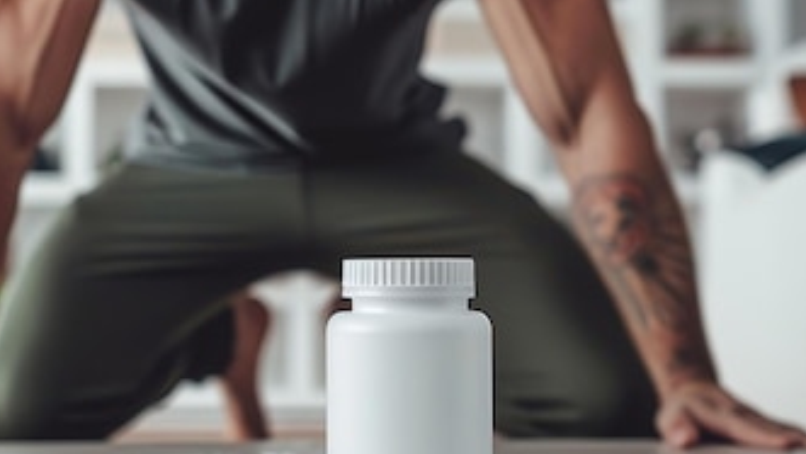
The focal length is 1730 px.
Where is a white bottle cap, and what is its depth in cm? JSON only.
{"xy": [406, 277], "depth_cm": 69.9}
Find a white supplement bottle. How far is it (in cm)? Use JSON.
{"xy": [409, 404], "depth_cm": 69.7}
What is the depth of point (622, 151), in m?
0.990
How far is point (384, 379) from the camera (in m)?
0.697
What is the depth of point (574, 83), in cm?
100.9
